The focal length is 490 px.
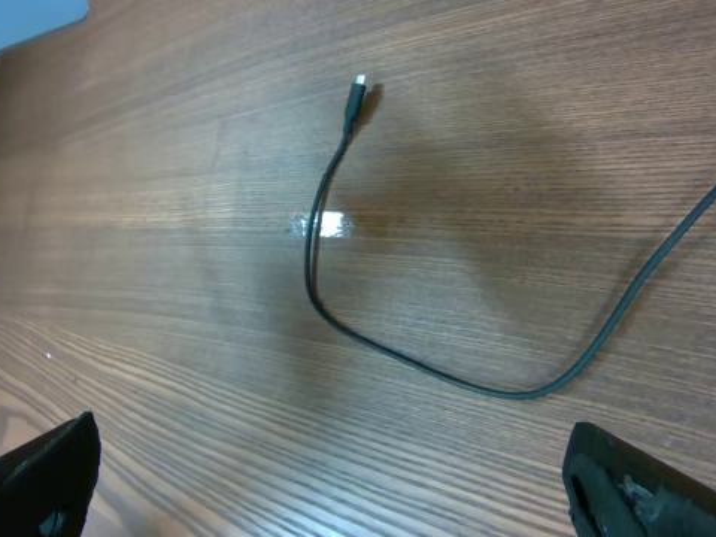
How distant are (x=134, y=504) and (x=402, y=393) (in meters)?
0.270

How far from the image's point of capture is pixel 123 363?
443mm

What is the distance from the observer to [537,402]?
0.828 feet

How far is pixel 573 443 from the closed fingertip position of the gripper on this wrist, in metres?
0.047

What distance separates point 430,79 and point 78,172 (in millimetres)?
453

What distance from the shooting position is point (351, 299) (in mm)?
324

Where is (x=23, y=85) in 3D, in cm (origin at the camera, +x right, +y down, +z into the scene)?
(-51.7, -28.3, 71.3)

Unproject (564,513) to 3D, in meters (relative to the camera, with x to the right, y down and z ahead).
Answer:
(0.099, 0.118, 0.237)

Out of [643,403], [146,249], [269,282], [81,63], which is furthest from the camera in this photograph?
[81,63]

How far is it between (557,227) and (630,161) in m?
0.047

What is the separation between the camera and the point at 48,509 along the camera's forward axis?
0.253 feet

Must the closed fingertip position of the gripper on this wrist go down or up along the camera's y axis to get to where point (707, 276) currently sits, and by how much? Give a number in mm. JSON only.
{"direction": "up", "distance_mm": 31}

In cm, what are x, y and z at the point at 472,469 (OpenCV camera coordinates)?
(6.1, 10.7, 26.2)

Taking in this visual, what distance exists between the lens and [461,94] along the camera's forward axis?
31.0 cm

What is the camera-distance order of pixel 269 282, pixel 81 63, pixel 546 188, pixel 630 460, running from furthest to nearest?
pixel 81 63, pixel 269 282, pixel 546 188, pixel 630 460

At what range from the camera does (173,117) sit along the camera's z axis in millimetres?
476

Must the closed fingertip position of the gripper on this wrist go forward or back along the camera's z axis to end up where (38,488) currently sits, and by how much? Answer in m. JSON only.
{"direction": "back", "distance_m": 0.021}

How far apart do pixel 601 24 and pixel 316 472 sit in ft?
1.030

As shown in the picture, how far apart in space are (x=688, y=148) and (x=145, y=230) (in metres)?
0.432

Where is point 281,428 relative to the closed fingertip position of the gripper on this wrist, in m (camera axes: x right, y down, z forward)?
(-0.048, 0.077, 0.238)

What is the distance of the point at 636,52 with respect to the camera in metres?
0.260

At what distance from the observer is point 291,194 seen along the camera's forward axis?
1.214ft

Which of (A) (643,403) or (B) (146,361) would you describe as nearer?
(A) (643,403)

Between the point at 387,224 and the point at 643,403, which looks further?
the point at 387,224

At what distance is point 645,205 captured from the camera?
9.62 inches

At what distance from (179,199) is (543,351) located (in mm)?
342
